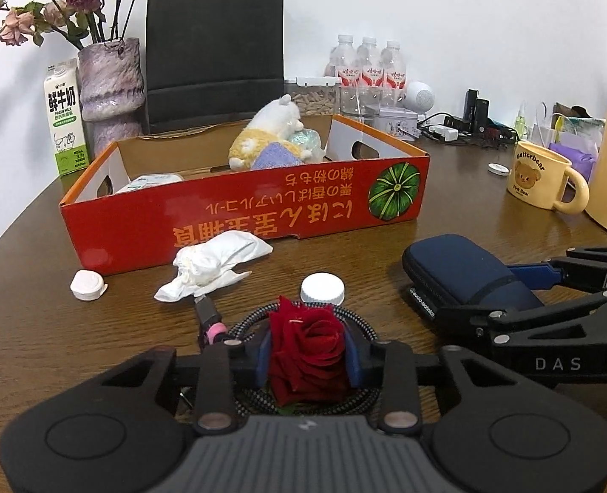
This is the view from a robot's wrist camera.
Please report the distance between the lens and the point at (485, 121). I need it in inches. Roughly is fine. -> around 30 inches
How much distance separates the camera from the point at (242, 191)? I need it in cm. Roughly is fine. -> around 23 centimeters
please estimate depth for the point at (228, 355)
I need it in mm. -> around 91 millimeters
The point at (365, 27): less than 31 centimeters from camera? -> no
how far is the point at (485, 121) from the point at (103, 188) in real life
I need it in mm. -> around 917 millimeters
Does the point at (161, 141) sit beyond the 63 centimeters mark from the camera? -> no
